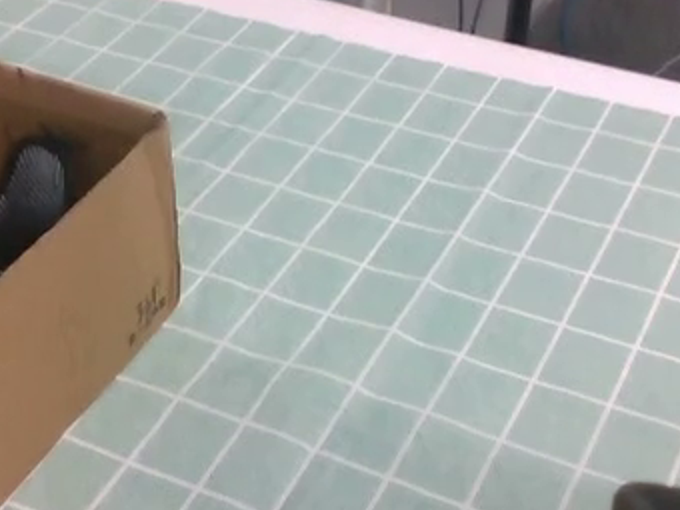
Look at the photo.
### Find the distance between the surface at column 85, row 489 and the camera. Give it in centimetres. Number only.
56.5

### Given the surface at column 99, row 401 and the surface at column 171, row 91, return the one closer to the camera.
surface at column 99, row 401

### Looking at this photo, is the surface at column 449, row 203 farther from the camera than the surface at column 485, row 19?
no

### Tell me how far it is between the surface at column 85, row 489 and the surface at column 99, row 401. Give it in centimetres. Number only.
5.9

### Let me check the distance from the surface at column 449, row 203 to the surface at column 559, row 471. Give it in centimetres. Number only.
21.6

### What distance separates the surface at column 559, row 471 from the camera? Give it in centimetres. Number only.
58.2

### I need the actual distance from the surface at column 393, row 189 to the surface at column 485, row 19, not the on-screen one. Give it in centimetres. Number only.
112.4

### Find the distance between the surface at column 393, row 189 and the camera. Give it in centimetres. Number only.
75.9

